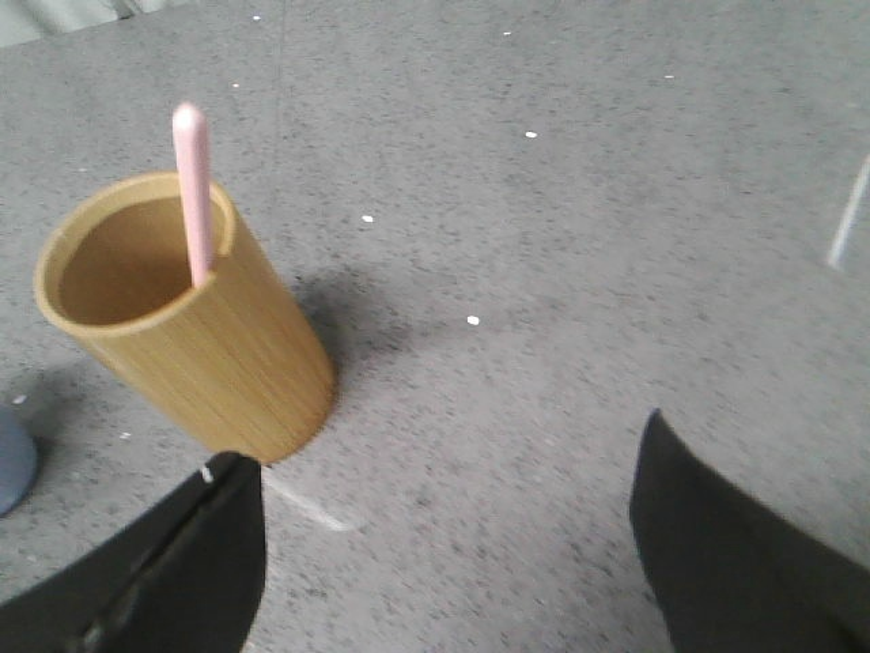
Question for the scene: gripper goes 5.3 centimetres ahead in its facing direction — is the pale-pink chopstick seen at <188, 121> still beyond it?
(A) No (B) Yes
B
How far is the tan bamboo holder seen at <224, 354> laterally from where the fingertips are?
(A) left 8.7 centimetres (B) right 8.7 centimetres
A
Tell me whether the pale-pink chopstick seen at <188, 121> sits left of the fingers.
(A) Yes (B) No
A
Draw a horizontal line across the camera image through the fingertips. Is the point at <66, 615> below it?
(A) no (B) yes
B
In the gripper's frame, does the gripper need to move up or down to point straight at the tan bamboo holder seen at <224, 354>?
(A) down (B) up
A
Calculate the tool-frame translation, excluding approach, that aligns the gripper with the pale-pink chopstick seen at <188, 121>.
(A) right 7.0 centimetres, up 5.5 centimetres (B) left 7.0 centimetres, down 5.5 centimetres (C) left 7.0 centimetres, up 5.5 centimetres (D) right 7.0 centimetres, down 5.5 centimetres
C
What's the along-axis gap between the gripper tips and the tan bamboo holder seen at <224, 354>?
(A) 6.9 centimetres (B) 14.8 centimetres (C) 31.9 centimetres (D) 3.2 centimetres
B
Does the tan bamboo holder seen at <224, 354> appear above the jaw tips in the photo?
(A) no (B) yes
B
